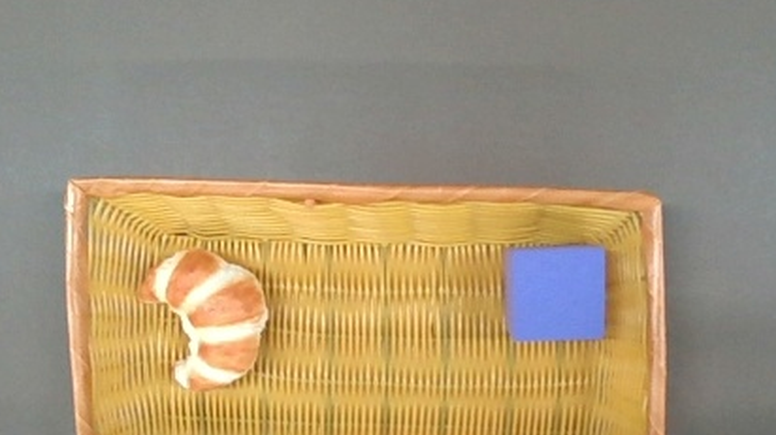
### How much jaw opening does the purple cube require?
65 millimeters wide.

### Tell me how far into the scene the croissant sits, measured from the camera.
495 millimeters or so.

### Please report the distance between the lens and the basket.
The depth is 548 millimeters.

